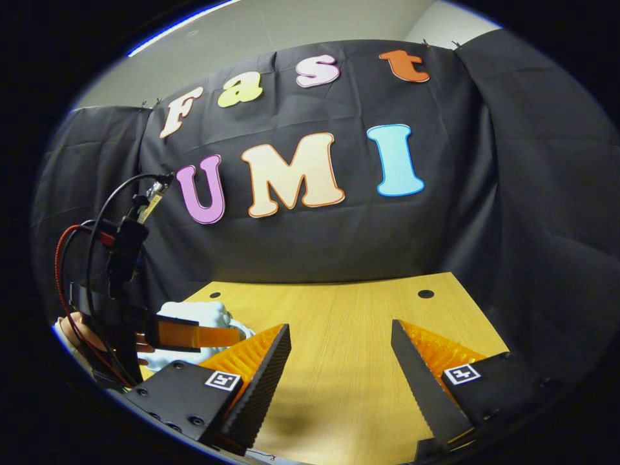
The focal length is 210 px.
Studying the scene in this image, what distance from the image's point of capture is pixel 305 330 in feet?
1.77

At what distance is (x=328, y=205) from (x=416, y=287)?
1.506ft

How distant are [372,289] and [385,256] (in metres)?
0.15

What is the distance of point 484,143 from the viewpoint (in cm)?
53.7

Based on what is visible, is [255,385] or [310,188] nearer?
[255,385]

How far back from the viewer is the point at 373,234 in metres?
0.71

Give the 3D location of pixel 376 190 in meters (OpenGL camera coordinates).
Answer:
(0.229, 0.171, -0.688)

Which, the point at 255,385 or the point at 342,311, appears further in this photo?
the point at 342,311

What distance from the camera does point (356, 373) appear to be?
0.34m

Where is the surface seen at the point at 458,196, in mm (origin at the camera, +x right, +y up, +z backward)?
(539, 160, -608)

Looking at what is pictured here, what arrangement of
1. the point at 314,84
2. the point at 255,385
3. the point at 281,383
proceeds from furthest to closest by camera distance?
the point at 314,84
the point at 281,383
the point at 255,385

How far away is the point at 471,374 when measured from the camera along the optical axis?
0.05 meters

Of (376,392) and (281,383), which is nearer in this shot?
(376,392)

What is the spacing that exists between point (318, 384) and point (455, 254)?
2.269 ft

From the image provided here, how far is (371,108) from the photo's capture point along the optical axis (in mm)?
668

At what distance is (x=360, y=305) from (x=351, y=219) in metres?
0.33

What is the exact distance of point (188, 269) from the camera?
3.146 ft

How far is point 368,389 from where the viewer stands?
0.950ft

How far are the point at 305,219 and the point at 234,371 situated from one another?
0.70 metres

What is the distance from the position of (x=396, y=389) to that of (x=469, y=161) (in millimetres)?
859

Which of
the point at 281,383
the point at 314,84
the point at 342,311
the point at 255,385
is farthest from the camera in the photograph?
the point at 314,84

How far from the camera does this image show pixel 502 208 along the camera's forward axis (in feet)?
1.80

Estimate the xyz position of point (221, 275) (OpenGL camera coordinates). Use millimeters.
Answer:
(-434, -228, -921)
